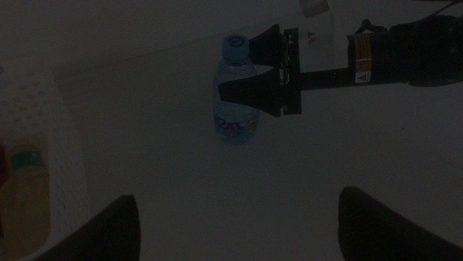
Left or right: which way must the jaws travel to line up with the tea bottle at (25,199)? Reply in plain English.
left
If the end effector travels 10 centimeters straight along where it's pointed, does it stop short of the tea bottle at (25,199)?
yes
